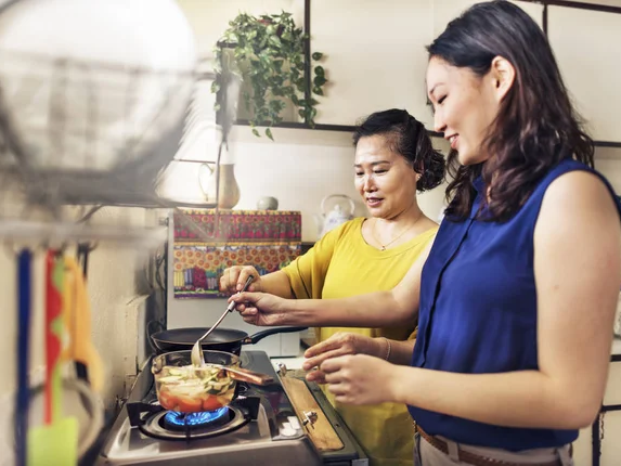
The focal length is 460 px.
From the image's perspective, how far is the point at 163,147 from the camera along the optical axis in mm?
538

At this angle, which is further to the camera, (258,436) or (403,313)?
(403,313)

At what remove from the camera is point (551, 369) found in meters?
0.56

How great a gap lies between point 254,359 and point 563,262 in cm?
86

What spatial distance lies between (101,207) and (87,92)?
0.11 m

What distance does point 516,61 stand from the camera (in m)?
0.66

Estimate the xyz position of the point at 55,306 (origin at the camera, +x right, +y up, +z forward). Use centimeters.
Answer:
(-23, -7, 42)

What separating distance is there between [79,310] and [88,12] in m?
0.29

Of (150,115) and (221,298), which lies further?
(221,298)

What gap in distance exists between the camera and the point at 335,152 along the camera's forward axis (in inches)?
81.6

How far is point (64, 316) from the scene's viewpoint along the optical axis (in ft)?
1.42

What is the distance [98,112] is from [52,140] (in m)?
0.06

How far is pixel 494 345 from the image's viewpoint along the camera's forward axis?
2.18ft

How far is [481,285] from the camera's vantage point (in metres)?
0.67

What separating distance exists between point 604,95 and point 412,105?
90 cm

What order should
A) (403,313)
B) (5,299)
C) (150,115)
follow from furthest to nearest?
(403,313) → (150,115) → (5,299)

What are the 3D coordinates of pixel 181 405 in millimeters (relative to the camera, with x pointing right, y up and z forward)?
(-199, -267, 714)

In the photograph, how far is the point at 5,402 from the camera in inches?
15.5

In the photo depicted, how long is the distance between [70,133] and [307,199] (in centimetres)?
162

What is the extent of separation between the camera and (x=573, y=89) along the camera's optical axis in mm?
2017

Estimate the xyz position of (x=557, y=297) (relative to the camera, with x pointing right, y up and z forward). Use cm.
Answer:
(30, -8, 56)

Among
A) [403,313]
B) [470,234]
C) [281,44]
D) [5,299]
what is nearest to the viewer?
[5,299]
